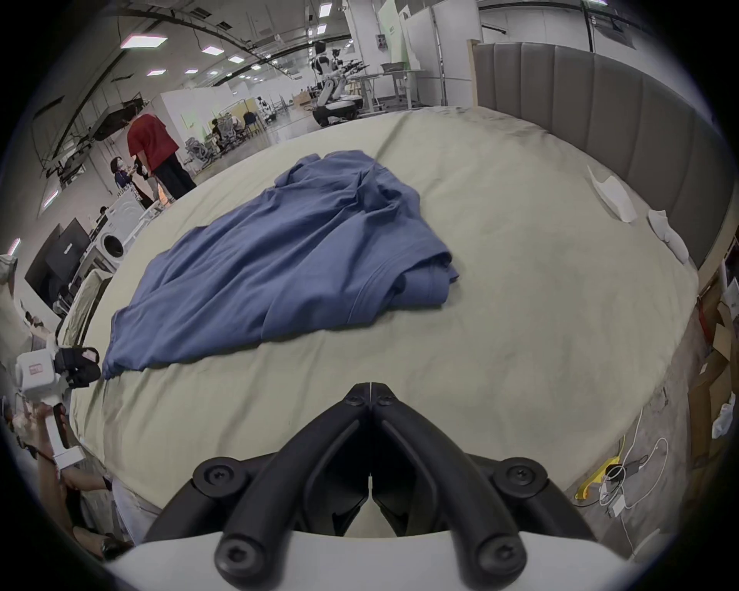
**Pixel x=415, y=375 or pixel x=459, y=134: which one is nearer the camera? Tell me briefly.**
Should be pixel x=415, y=375.

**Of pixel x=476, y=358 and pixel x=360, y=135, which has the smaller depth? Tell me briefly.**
Pixel x=476, y=358, by the look of it.

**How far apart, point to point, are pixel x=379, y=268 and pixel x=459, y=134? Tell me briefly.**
About 19.9 in.

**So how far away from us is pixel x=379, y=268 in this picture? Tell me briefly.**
That's 7.4 in.

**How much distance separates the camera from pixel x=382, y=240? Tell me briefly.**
It's 8.6 in away.

